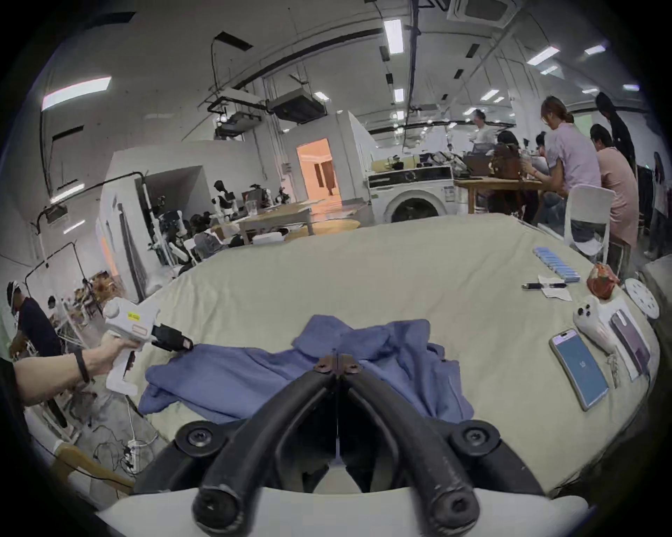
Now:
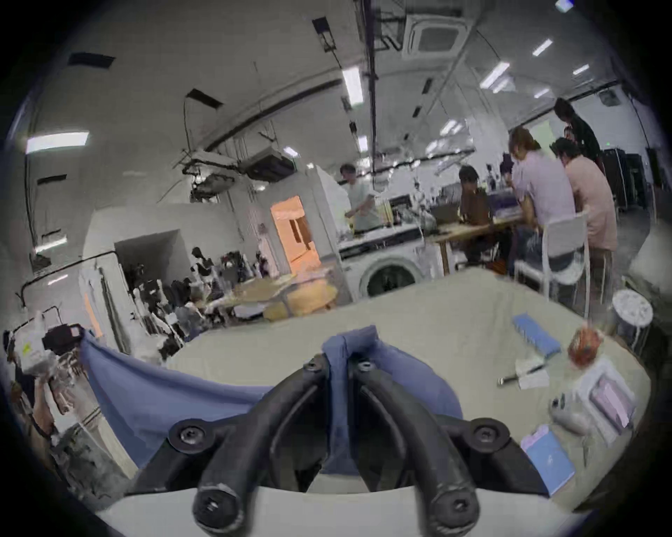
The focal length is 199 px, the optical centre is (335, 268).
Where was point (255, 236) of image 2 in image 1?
[278, 175]
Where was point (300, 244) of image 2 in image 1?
[322, 188]
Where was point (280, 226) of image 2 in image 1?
[304, 167]
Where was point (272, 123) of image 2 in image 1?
[304, 66]
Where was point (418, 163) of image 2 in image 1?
[454, 125]
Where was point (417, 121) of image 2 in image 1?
[457, 83]
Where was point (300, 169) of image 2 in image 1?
[330, 113]
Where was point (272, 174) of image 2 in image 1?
[301, 115]
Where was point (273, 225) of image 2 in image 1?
[298, 164]
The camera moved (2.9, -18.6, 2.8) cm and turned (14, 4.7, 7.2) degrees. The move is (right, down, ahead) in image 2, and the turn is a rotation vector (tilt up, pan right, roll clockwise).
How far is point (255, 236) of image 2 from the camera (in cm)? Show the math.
Same point in image 1: (278, 175)
Lens distortion: too large to triangulate
Estimated depth: about 593.6 cm
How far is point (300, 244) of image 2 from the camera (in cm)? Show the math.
Same point in image 1: (322, 188)
Lens distortion: small
Corrected for the turn = (322, 188) rotated by (-14, -4.7, -7.2) degrees = (300, 243)
Shift in y = 243 - 244 = -1 px, too small to triangulate
Estimated depth: about 653.7 cm
